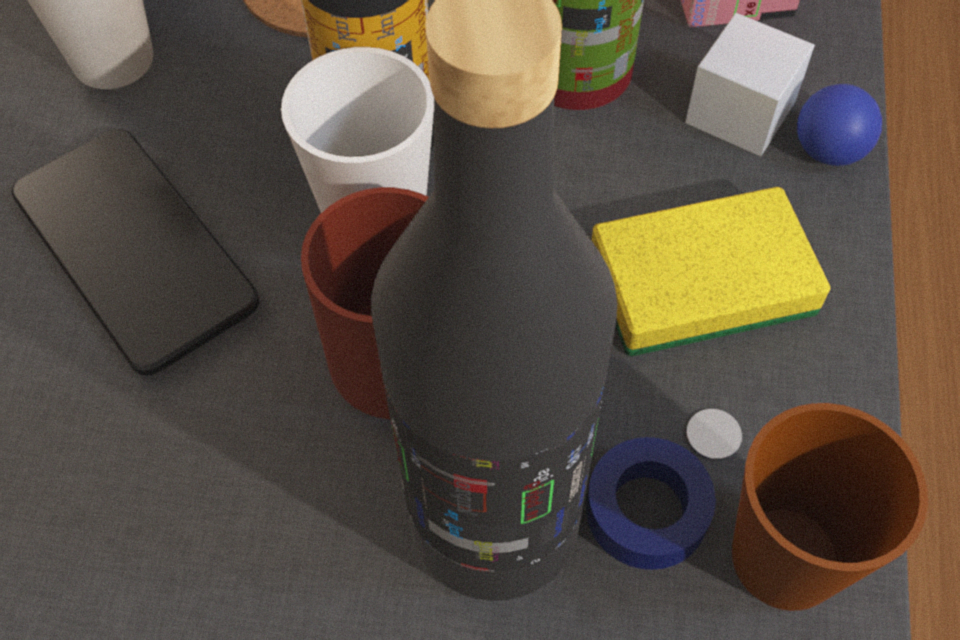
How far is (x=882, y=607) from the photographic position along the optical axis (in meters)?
0.481

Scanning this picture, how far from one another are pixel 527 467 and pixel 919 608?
3.688ft

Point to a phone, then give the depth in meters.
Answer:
[135,251], 0.572 meters

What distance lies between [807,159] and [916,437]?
94.5cm

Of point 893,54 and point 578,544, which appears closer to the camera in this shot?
point 578,544

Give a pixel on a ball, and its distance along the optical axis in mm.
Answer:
(839, 124), 572 mm

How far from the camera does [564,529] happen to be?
443 millimetres

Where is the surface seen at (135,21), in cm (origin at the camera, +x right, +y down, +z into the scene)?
(-19.0, -16.4, 61.3)

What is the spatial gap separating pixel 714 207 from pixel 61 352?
0.333 metres

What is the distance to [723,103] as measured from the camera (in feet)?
1.948

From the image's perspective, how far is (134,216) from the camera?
583 mm

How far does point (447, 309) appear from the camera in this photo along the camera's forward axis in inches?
12.13

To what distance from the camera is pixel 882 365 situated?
1.778 feet

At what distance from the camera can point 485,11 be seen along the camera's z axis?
0.248 m

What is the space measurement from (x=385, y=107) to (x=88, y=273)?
0.569 ft

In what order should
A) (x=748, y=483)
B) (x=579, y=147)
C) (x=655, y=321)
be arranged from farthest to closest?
(x=579, y=147) > (x=655, y=321) > (x=748, y=483)

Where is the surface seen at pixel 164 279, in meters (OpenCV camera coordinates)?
(-0.159, -0.020, 0.563)

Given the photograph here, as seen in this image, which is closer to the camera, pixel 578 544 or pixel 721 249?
pixel 578 544

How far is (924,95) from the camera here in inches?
68.36
